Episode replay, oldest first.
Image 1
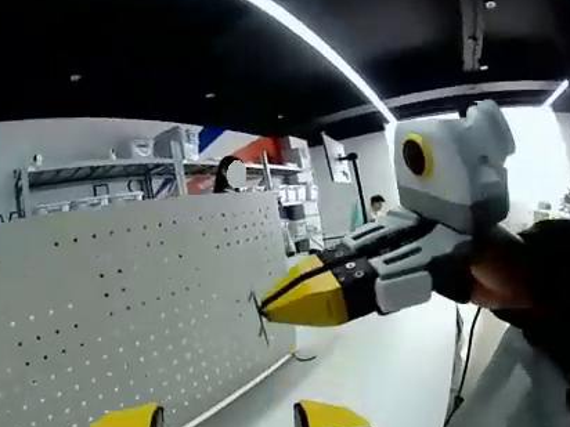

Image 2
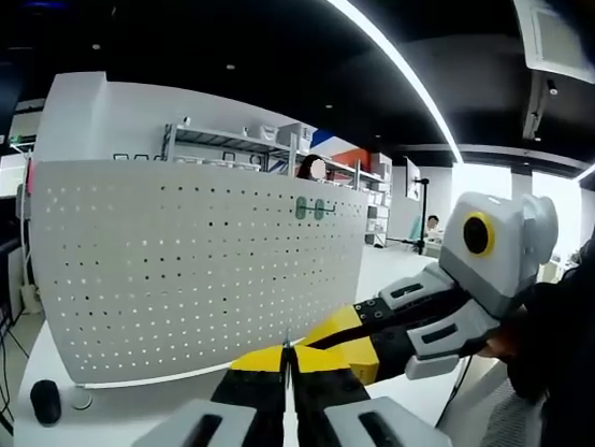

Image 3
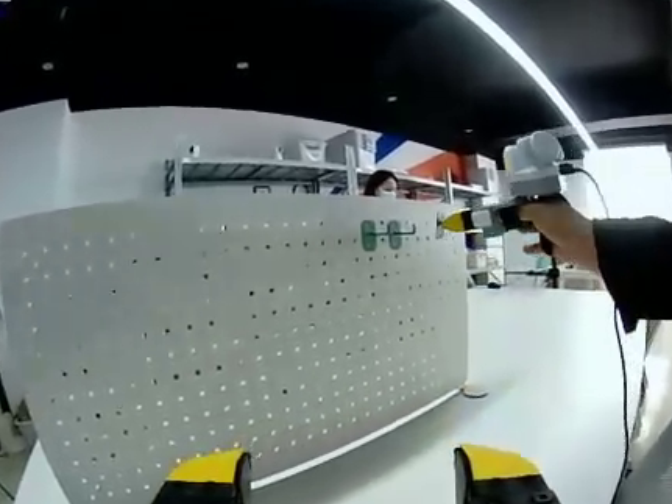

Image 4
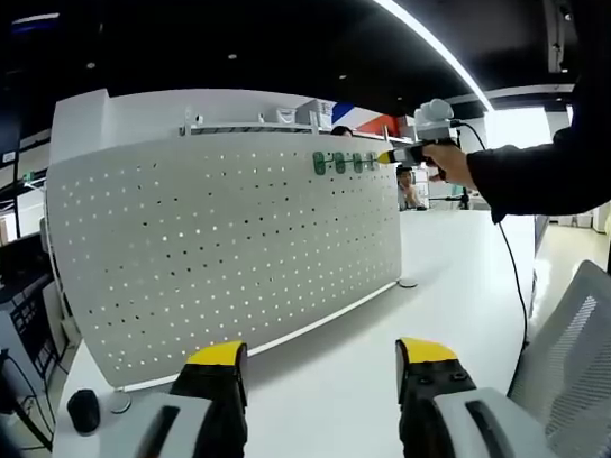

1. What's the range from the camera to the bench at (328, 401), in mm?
It's 251 millimeters away.
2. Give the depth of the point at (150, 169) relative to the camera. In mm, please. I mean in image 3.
Around 2434 millimeters.
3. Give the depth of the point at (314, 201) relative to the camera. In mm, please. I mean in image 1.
Maybe 5127 millimeters.
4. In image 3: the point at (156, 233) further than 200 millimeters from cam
Yes.
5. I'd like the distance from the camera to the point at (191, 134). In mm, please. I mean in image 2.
Its depth is about 2125 millimeters.
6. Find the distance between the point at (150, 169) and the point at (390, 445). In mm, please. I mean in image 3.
2794 millimeters
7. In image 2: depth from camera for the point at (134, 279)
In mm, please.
Estimated at 256 millimeters.
